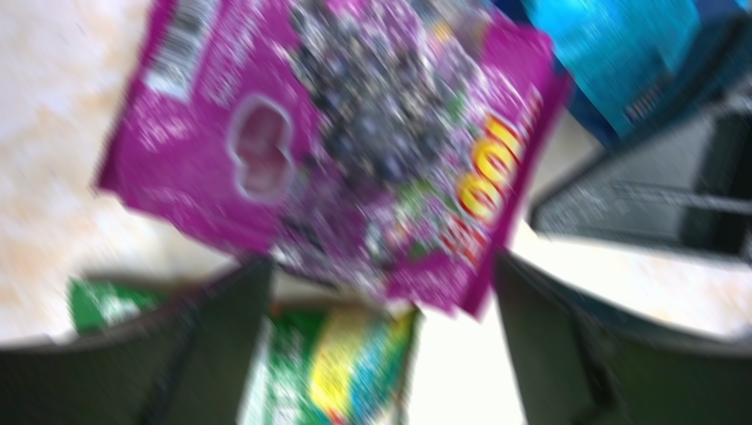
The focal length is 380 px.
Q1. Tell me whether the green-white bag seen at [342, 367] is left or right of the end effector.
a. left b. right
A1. a

